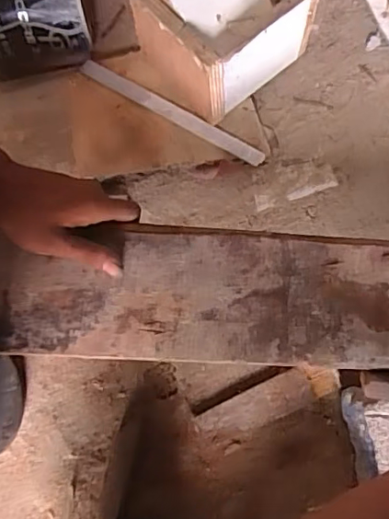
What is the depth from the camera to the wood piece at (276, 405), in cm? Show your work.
Edge pixels: (197, 427), (338, 375)
True size parallel to the image plane ≈ 15.6 cm
Apparent size = √((338 - 197)² + (427 - 375)²) = 150 px
Focal length ≈ 530 px
Distance = focal length × true size / apparent size = 530 × 15.6 / 150 = 55.1 cm
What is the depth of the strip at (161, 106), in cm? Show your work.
Edge pixels: (83, 65), (264, 162)
True size parallel to the image plane ≈ 23.7 cm
Apparent size = √((264 - 83)² + (162 - 65)²) = 205 px
Distance = focal length × true size / apparent size = 530 × 23.7 / 205 = 61.3 cm
